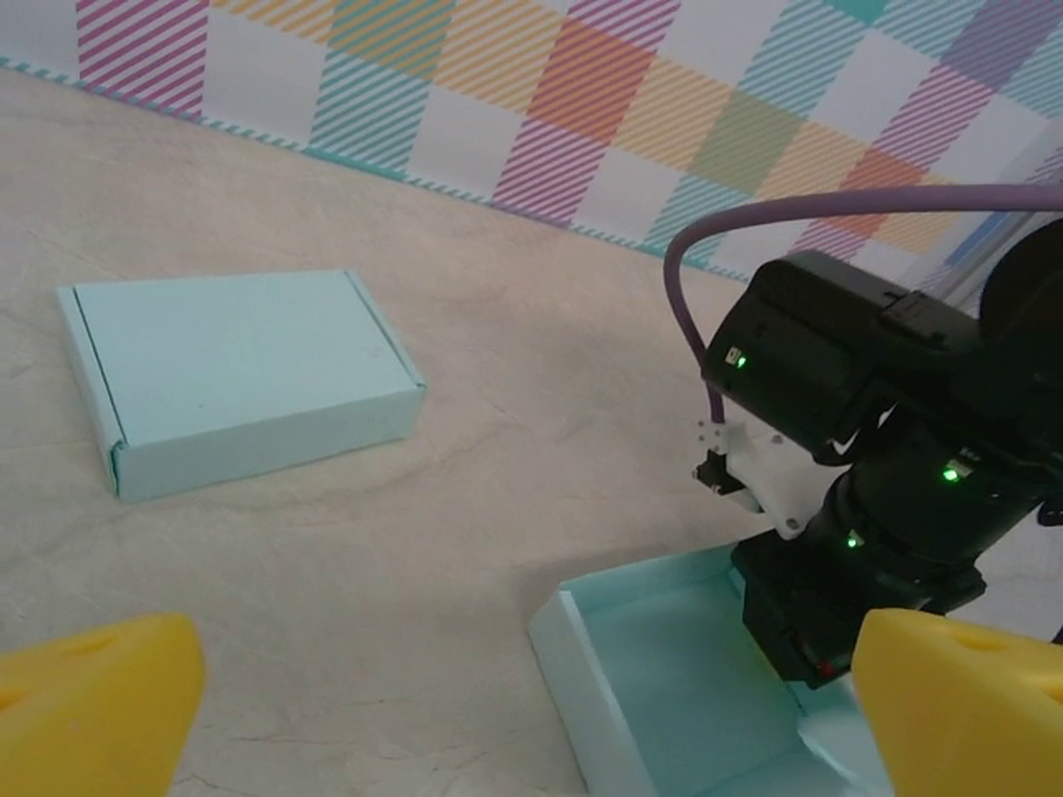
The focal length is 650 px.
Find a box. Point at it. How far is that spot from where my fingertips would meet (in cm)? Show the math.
Where the fingertips would meet: pixel (527, 647), depth: about 9.3 cm
Box: pixel (216, 381), depth: about 30.7 cm
Ahead = object depth - fingertip depth = 30.7 - 9.3 = 21.4 cm
Right of the fingertips: about -14.5 cm
Down from the fingertips: about -4.4 cm
Distance = sqrt(ahead^2 + right^2 + down^2) = sqrt(21.4^2 + (-14.5)^2 + (-4.4)^2) = 26.2 cm
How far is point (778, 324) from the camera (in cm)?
25.8
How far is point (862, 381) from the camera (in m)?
0.240
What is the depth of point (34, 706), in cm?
6.5
